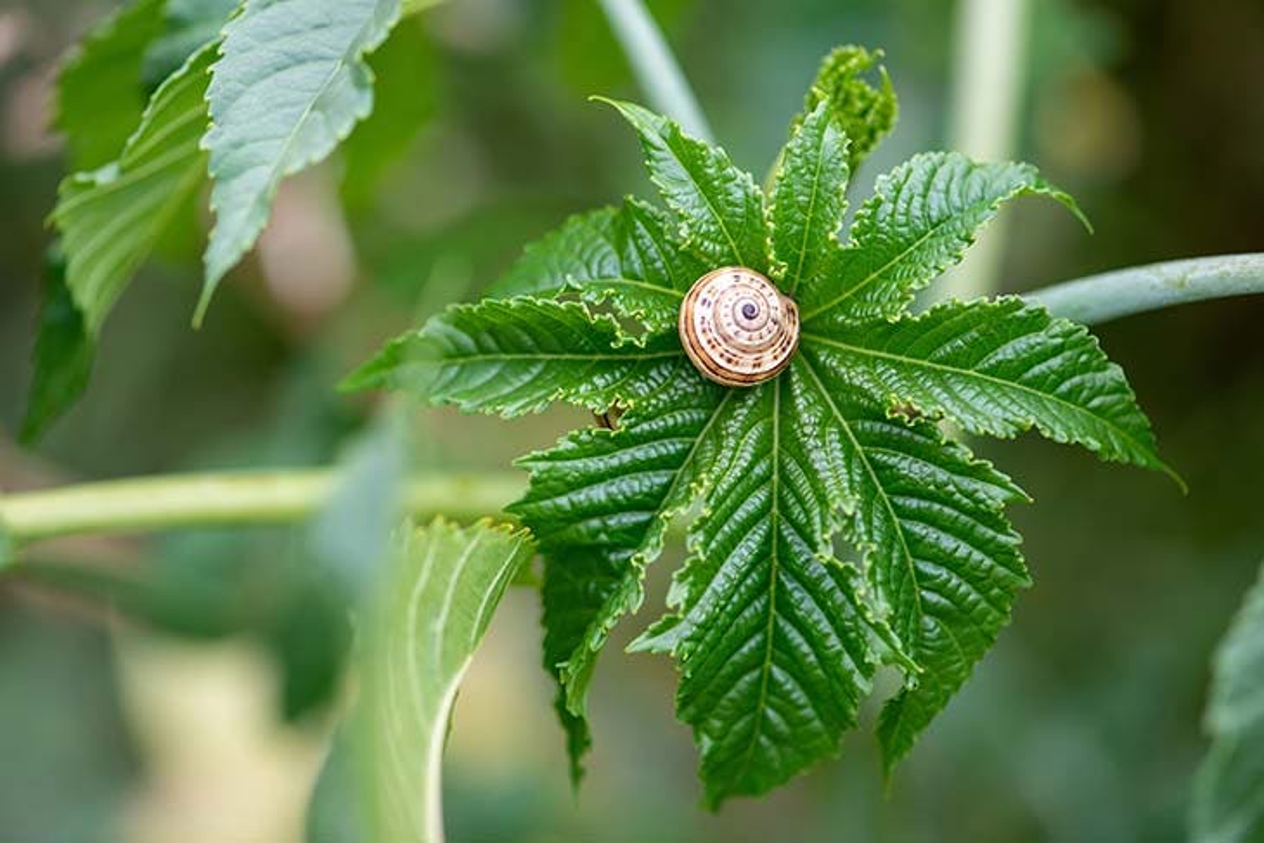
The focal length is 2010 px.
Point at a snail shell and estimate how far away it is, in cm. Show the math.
Pixel: (738, 328)
Endpoints: (695, 283), (781, 369)
Apparent span = sqrt((781 - 695)^2 + (369 - 283)^2) = 122 px
Real span: about 1.5 cm
Distance from the camera = focal length * real span / apparent span = 2010 * 1.5 / 122 = 24.7 cm
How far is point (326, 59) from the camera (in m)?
0.246
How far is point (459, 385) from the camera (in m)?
0.247
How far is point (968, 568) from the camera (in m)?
0.242
